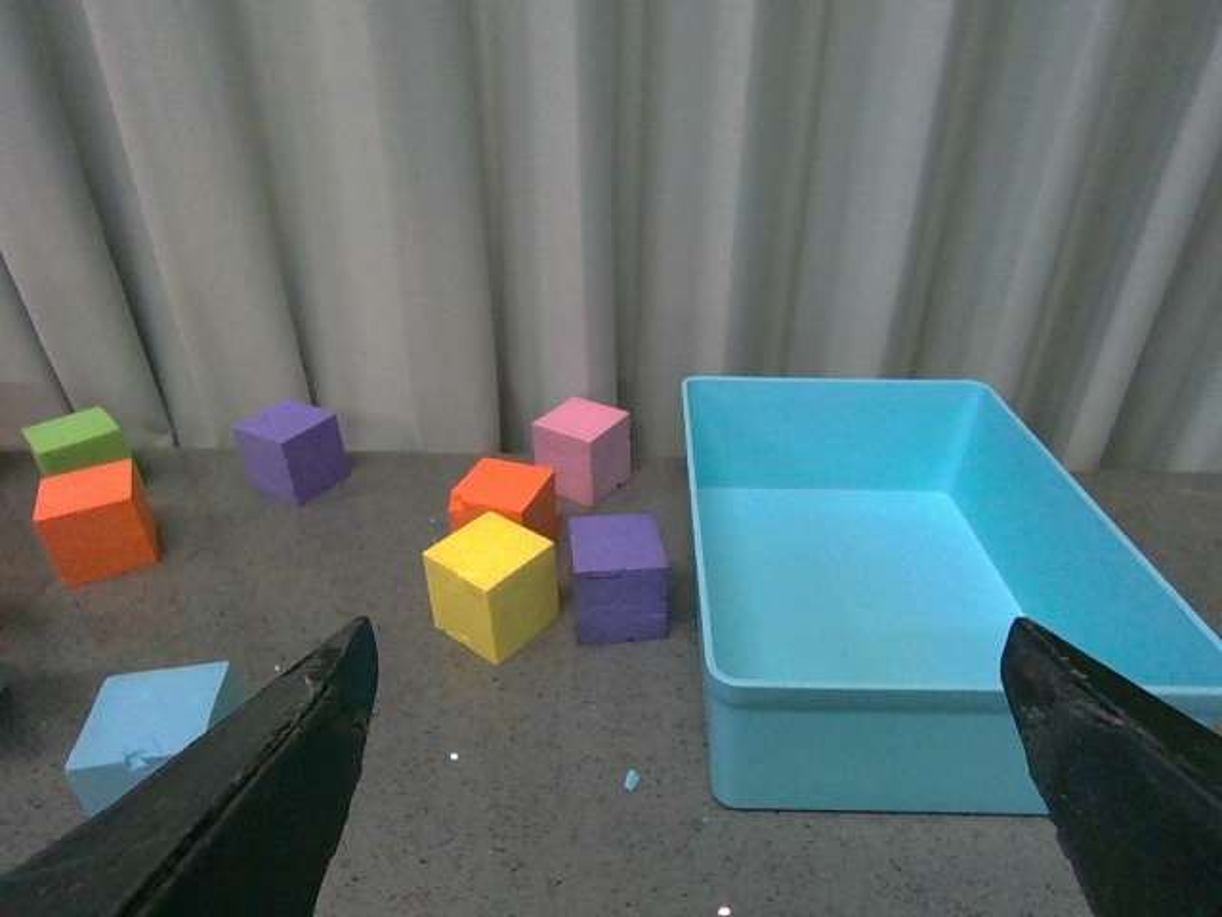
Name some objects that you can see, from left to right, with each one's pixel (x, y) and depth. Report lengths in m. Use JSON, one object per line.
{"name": "green cube", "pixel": [90, 436], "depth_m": 0.611}
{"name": "orange cube", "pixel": [96, 522], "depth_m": 0.531}
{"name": "light blue cube", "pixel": [136, 723], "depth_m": 0.361}
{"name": "purple cube", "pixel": [293, 451], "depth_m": 0.614}
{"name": "yellow cube", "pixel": [491, 583], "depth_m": 0.445}
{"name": "orange cube", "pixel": [522, 493], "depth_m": 0.533}
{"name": "pink cube", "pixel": [585, 442], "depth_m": 0.606}
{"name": "purple cube", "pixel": [619, 562], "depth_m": 0.464}
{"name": "light blue plastic bin", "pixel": [869, 553], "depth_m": 0.570}

